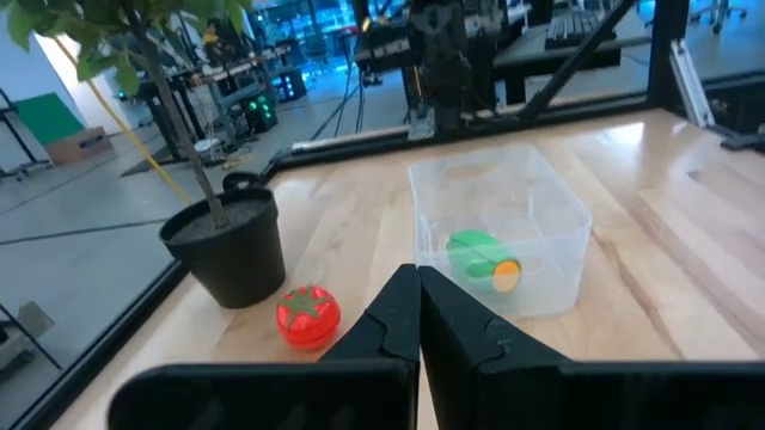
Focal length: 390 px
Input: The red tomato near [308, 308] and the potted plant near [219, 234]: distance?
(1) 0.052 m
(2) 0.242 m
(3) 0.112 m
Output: (3) 0.112 m
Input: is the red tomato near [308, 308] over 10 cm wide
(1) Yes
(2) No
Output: (2) No
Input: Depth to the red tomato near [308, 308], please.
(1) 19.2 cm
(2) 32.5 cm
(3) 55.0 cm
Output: (2) 32.5 cm
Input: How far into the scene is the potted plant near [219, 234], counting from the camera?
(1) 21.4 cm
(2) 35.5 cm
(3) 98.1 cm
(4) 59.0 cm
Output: (2) 35.5 cm
